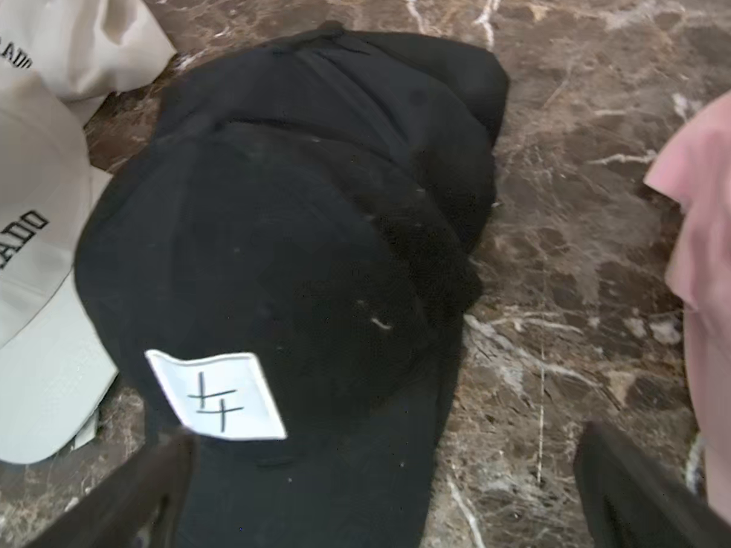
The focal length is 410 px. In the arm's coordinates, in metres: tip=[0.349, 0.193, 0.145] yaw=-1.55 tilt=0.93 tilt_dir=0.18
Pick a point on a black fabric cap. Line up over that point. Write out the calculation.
Black fabric cap: at (282, 236)
Spot straight below the gripper: (436, 436)
Error right in the picture ≈ -0.046 m
Error up in the picture ≈ 0.063 m
Picture right, in the arm's axes = (cos(yaw), sin(yaw)) = (cos(-1.55), sin(-1.55)) = (0.021, -1.000)
Picture up, in the arm's axes = (-sin(yaw), cos(yaw)) = (1.000, 0.021)
Move = error right × picture right + error up × picture up = -0.046 × (0.021, -1.000) + 0.063 × (1.000, 0.021) = (0.062, 0.047) m
Goal = tip + move = (0.349, 0.193) + (0.062, 0.047) = (0.411, 0.240) m
Distance to move = √(0.062² + 0.047²) = 0.078 m
Lined up already (within 0.02 m)? 0.078 ≥ 0.02, so no
